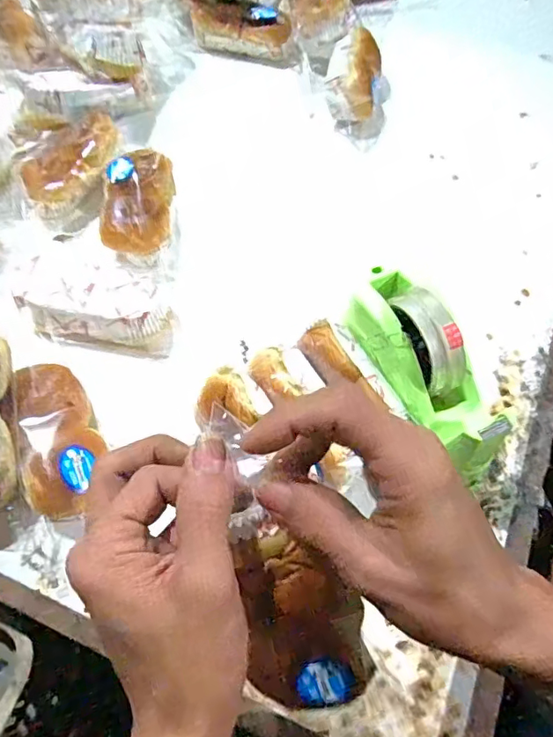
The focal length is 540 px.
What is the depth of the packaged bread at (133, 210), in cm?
58.6
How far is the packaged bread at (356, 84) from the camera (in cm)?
69.7
